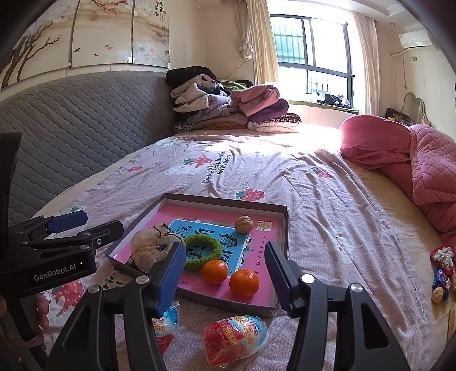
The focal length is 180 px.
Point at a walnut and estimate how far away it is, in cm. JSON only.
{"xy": [244, 224], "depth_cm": 31.9}
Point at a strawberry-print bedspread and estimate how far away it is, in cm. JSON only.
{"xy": [344, 240], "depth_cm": 28.2}
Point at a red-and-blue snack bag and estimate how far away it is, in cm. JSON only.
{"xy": [231, 339], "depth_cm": 12.9}
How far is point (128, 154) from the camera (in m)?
0.873
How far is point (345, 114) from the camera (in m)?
2.018
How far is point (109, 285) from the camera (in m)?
0.225
